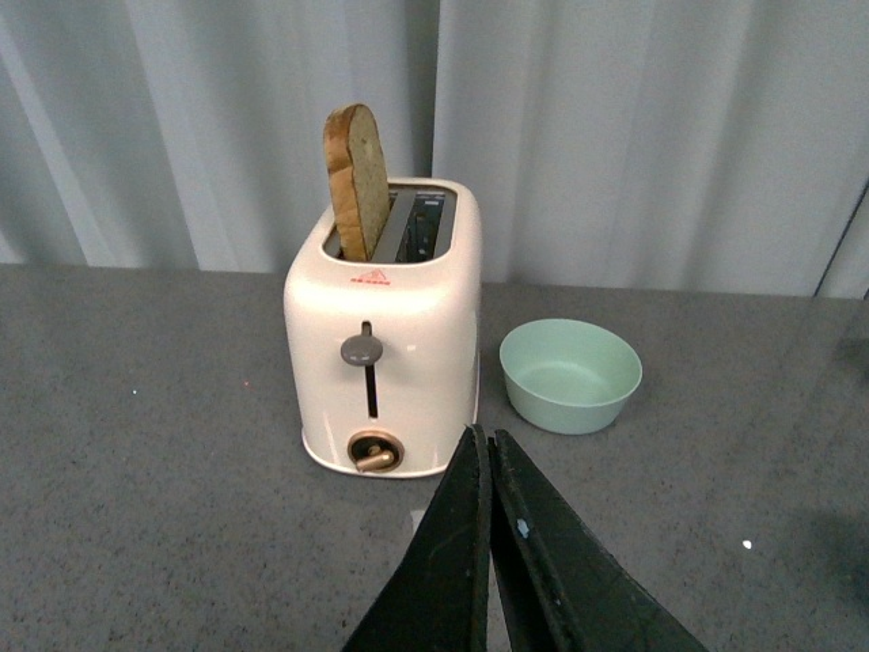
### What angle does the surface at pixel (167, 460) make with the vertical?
about 90 deg

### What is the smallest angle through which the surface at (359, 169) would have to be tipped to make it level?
about 83 deg

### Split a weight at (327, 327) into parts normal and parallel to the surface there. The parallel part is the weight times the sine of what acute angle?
about 80 deg

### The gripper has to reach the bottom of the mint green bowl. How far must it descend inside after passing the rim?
about 4 cm

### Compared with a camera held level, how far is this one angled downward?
about 32 deg

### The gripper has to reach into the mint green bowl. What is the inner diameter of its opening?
about 12 cm

